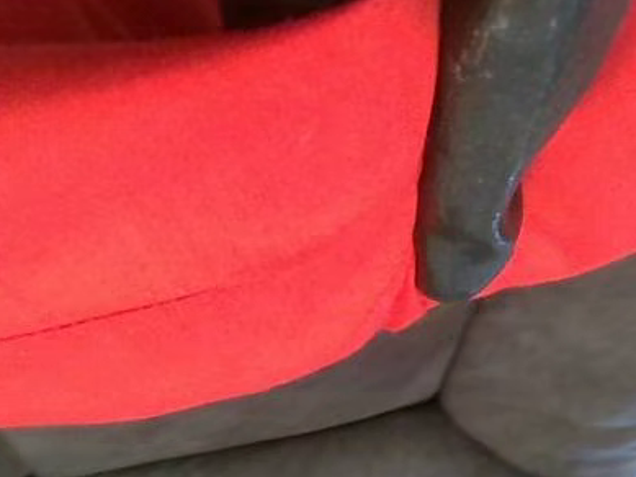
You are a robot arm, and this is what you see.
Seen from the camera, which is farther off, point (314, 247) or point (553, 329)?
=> Point (553, 329).
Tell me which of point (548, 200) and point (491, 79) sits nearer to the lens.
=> Point (491, 79).
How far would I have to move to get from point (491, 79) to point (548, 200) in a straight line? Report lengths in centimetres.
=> 4.5 cm.
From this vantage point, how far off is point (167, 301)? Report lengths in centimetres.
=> 7.1 cm.
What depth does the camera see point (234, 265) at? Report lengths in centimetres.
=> 6.4 cm.
